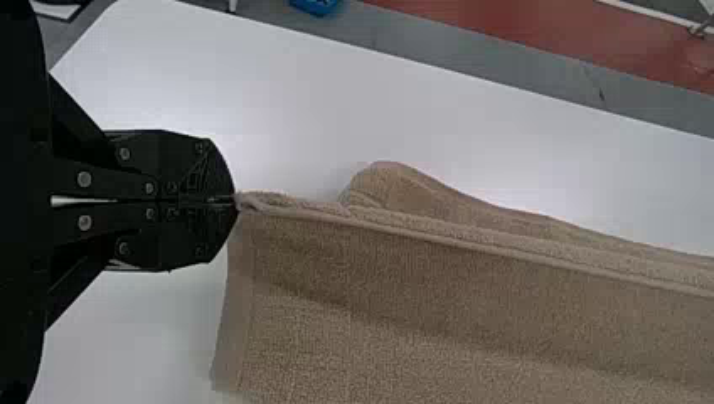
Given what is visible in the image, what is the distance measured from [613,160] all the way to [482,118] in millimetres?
147

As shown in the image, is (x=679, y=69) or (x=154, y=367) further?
(x=679, y=69)

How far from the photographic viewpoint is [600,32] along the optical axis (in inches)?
91.10

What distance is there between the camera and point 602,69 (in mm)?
2054

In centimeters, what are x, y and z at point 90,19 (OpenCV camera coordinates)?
(-108.0, -73.4, 146.0)

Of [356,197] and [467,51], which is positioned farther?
[467,51]

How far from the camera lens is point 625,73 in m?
2.097

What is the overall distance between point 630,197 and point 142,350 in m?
0.427

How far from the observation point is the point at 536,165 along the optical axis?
349 millimetres

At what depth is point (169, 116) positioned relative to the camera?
0.958 feet

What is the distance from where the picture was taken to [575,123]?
39.4 cm

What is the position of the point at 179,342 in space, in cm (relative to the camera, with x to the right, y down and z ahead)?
(-10.4, 8.3, 21.2)

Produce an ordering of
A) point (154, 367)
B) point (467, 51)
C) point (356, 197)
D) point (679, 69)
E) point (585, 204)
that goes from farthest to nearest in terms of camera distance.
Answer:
point (679, 69) > point (467, 51) > point (585, 204) > point (356, 197) > point (154, 367)

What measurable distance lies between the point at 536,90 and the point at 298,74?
1799 millimetres

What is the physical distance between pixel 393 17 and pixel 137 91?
1863 millimetres

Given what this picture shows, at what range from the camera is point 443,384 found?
0.225m

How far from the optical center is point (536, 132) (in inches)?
14.72

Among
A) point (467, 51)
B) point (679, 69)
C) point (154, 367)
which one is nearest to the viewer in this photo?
point (154, 367)

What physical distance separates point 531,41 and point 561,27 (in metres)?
0.360

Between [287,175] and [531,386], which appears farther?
[287,175]

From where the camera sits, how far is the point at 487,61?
185.5 cm

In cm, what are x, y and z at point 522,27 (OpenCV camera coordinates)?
(97.5, -101.8, 213.0)

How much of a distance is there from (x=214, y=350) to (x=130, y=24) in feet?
1.008
